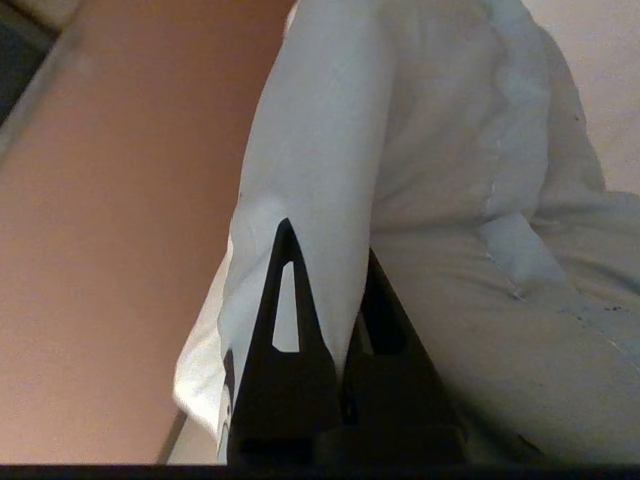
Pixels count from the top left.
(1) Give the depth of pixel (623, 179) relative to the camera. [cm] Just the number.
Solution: 50.0
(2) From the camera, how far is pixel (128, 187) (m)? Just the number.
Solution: 1.509
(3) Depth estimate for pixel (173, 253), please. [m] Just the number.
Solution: 1.567
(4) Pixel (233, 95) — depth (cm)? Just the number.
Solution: 181.6
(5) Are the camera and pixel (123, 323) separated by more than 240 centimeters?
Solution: No
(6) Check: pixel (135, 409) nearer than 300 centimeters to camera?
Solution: Yes
